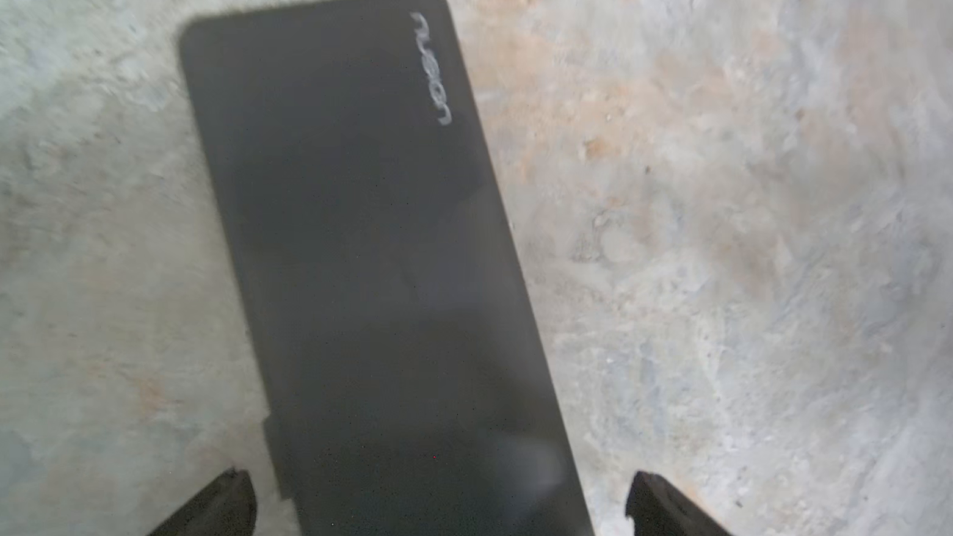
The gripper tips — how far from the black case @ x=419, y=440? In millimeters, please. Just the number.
18

